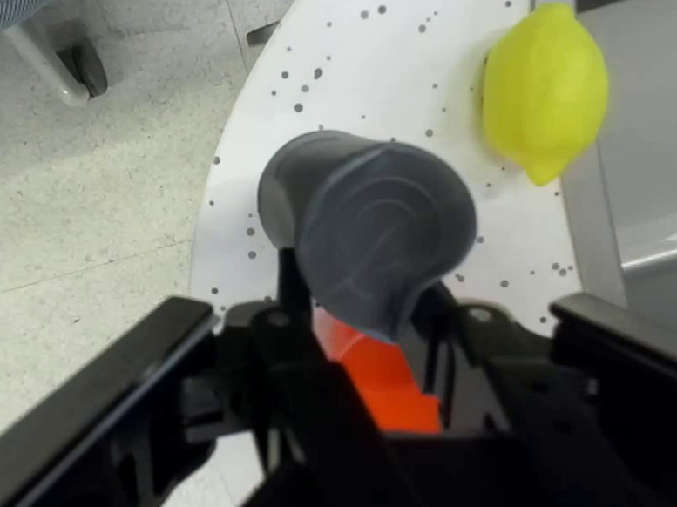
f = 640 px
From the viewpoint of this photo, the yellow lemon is 20.0 cm away.
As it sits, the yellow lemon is 3.6 cm tall.
